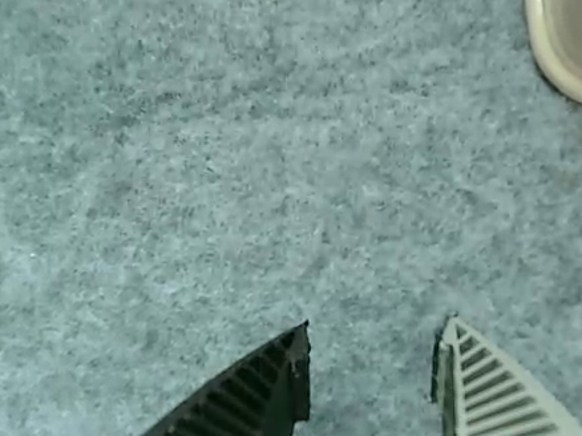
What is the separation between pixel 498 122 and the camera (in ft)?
0.408

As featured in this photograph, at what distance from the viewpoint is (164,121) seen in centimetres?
14.0

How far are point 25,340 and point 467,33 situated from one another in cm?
12.0

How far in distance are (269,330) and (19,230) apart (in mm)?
64

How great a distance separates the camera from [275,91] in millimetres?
136

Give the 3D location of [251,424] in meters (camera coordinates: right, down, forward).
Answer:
(-0.006, 0.033, 0.095)

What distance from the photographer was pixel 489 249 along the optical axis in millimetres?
121

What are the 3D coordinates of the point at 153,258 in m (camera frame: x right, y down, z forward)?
(-0.031, 0.009, 0.137)

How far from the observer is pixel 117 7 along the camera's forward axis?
145 mm

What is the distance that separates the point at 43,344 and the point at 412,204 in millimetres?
89

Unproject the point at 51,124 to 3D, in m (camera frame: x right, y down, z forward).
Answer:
(-0.055, -0.021, 0.146)

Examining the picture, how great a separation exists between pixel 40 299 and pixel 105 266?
18 millimetres

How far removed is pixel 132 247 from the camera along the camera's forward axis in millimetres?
139

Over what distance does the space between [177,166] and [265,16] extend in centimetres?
3.9

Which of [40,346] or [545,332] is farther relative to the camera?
[40,346]

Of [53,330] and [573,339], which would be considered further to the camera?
[53,330]

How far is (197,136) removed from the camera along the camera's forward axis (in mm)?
138

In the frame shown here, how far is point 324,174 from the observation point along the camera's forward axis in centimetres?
13.1

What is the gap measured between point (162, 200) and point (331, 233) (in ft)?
0.128

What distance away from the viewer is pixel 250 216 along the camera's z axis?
13.4cm
